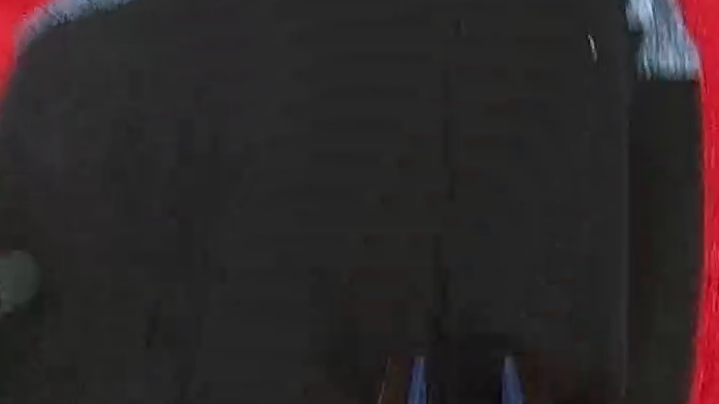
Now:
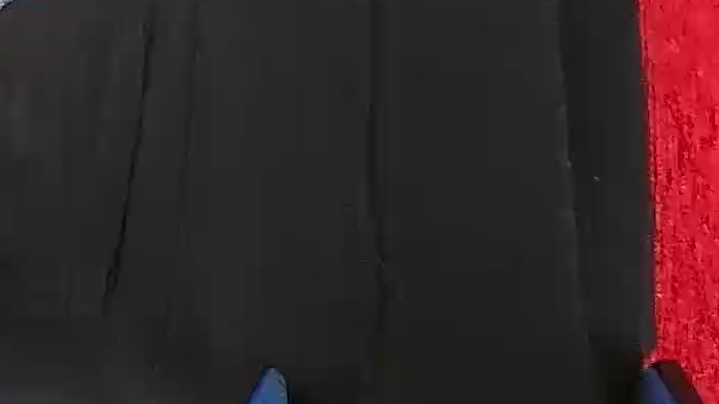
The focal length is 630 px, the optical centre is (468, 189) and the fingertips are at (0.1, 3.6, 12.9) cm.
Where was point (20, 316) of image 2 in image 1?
[63, 349]
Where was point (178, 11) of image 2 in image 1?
[235, 63]
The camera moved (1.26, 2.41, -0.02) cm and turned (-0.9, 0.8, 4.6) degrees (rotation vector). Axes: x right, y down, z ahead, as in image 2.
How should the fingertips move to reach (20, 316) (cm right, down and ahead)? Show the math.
Same point in image 1: (63, 349)
Lens distortion: too large to triangulate
Depth by eye ≈ 16.7 cm
Right of the camera ≈ -14.9 cm
Down from the camera ≈ 4.3 cm
Offset = (right, down, depth) - fingertips = (-14.9, 4.3, 16.7) - (0.1, 3.6, 12.9) = (-15.0, 0.7, 3.8) cm
Between the fingers? no
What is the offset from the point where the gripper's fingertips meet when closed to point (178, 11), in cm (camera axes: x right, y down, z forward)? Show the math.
Same point in image 1: (235, 63)
Lens distortion: too large to triangulate
Depth by eye ≈ 18.3 cm
Right of the camera ≈ -9.4 cm
Down from the camera ≈ -5.8 cm
Offset = (right, down, depth) - fingertips = (-9.4, -5.8, 18.3) - (0.1, 3.6, 12.9) = (-9.5, -9.4, 5.4) cm
Between the fingers? no
